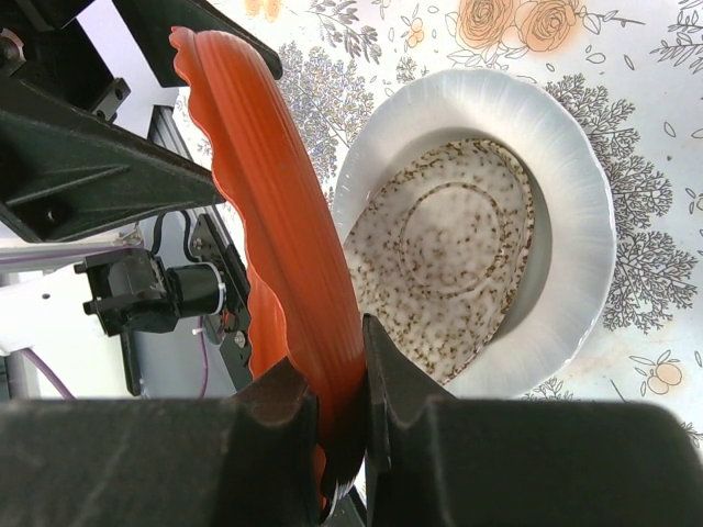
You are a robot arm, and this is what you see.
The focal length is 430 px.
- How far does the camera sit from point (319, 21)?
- Approximately 13.9 in.
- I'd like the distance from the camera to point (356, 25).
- Approximately 12.7 in.
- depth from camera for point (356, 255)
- The depth is 11.4 in.
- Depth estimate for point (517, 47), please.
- Point (517, 47) sits about 9.2 in away.
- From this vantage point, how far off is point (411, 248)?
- Depth: 10.5 in.
